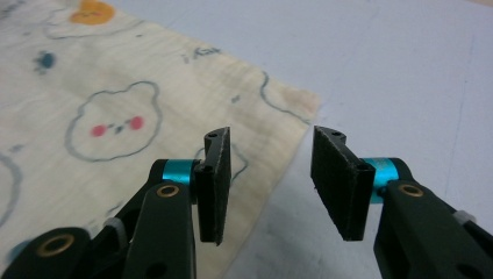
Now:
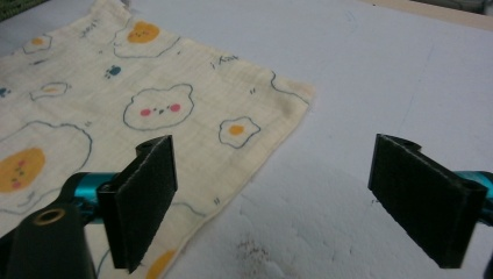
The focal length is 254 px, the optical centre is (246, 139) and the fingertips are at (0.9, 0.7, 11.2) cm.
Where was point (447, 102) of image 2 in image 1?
out of view
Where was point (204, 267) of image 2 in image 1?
out of view
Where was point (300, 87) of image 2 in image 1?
[299, 101]
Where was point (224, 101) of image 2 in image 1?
[201, 114]
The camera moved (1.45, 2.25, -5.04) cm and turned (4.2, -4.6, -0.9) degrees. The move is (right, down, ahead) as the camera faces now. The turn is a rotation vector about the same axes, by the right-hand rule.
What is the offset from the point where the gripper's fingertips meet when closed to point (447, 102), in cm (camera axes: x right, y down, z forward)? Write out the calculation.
In image 1: out of view, so can't triangulate
Estimated depth ≈ 18.7 cm
Right of the camera ≈ 15.0 cm
Down from the camera ≈ -2.7 cm
From the fingertips = (right, down, depth) - fingertips = (15.0, -2.7, 18.7) - (0.9, 0.7, 11.2) = (14.1, -3.4, 7.5) cm
Would the fingertips close on that exact spot? no
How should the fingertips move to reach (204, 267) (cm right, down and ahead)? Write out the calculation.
In image 1: out of view, so can't triangulate
Estimated depth ≈ 13.0 cm
Right of the camera ≈ -2.2 cm
Down from the camera ≈ 6.7 cm
From the fingertips = (right, down, depth) - fingertips = (-2.2, 6.7, 13.0) - (0.9, 0.7, 11.2) = (-3.1, 6.0, 1.8) cm
Would the fingertips close on that exact spot? no
